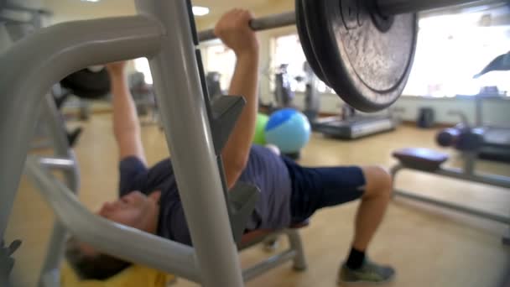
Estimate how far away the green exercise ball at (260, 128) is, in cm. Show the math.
Edges: (263, 113), (259, 144)
Real span ≈ 25.3 cm
Span in pixels = √((263 - 259)² + (144 - 113)²) = 31 px
Focal length ≈ 330 px
Depth = focal length × real span / span in pixels = 330 × 25.3 / 31 = 269.3 cm
